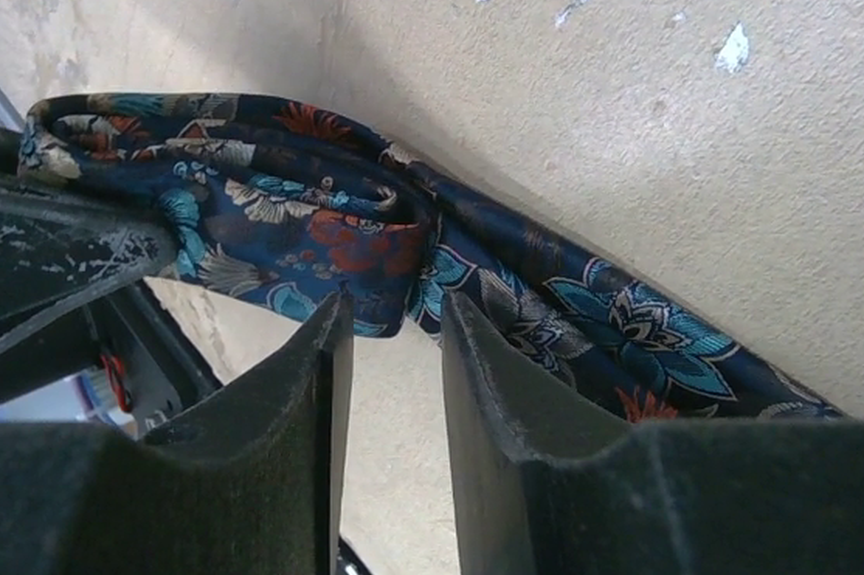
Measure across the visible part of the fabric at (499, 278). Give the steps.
Actual size ≈ 16.2 cm
Edges: (26, 119), (786, 375)
Size in pixels = √((786 − 26)² + (375 − 119)²) = 802 px
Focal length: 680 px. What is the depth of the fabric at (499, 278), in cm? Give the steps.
Distance = focal length × actual size / size in pixels = 680 × 16.2 / 802 = 13.7 cm
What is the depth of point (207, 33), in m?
0.22
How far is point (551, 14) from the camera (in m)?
0.13
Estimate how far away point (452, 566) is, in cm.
21.8
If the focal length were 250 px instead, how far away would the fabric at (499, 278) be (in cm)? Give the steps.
Distance = focal length × actual size / size in pixels = 250 × 16.2 / 802 = 5.0 cm
